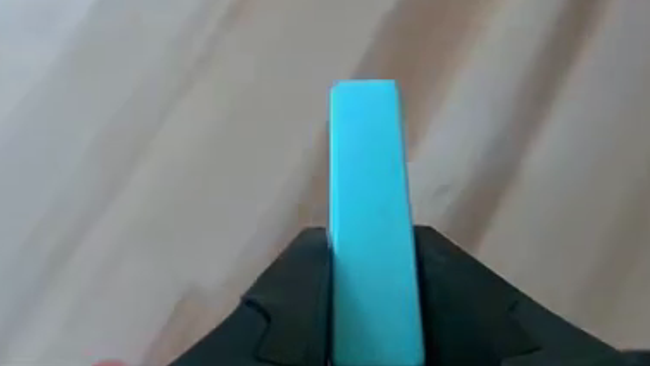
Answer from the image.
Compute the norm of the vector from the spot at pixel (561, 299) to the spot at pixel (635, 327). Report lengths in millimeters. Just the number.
31

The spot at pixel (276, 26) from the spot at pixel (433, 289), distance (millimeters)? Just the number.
216

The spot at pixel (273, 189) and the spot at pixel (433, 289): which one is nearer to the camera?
spot at pixel (433, 289)

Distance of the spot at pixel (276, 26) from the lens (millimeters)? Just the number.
273

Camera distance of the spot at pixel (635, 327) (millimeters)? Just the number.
233

